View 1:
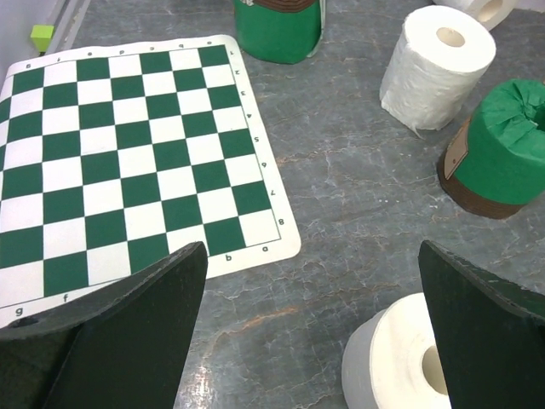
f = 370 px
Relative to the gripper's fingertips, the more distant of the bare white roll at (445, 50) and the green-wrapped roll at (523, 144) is the bare white roll.
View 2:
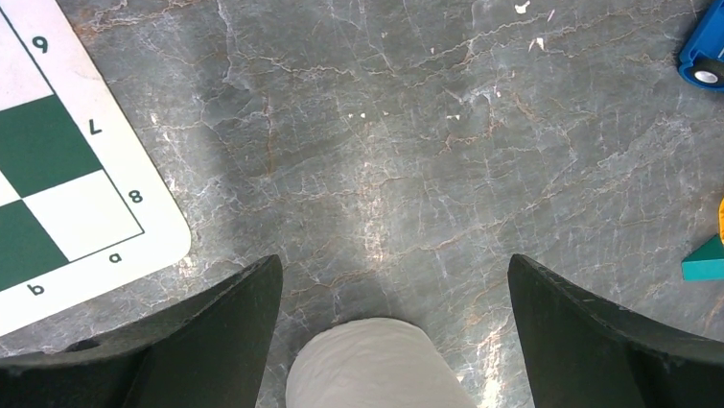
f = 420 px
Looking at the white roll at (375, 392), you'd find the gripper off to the right in this shot.
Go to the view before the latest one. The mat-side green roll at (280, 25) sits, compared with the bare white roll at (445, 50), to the left in the photo.
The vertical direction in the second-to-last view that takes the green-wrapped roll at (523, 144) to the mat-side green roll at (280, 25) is up.
